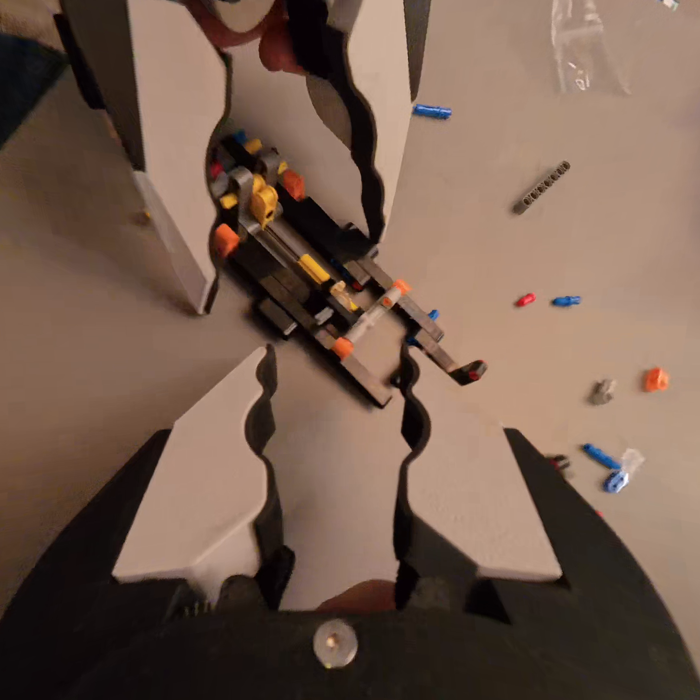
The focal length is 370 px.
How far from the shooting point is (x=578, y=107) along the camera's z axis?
29.9 centimetres

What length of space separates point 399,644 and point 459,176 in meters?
0.26

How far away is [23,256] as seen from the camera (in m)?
0.16

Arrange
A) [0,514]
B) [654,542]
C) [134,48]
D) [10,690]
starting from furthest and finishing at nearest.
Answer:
[654,542]
[0,514]
[134,48]
[10,690]

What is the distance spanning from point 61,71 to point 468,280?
0.26 meters

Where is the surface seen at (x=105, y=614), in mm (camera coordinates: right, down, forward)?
(-36, 40, 51)

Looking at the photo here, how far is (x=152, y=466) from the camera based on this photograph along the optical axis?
77 millimetres

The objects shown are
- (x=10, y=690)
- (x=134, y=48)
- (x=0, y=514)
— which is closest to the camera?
(x=10, y=690)

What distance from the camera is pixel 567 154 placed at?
0.927 feet

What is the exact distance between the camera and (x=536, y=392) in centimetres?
22.0

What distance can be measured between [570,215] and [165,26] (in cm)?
25.6

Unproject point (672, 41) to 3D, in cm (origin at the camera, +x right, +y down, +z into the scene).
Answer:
(27.9, -26.3, 36.0)

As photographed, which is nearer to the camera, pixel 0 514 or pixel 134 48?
pixel 134 48

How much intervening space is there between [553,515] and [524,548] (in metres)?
0.01

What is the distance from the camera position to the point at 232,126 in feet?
0.69

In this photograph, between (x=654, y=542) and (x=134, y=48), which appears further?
(x=654, y=542)

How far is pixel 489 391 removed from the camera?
0.21 meters

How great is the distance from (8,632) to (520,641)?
0.07 metres

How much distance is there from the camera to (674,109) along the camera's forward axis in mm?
334

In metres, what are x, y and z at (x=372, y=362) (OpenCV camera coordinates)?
(0.012, 0.009, 0.196)

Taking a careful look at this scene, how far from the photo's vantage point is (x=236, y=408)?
0.10 m

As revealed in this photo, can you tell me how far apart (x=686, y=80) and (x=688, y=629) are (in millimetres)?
424
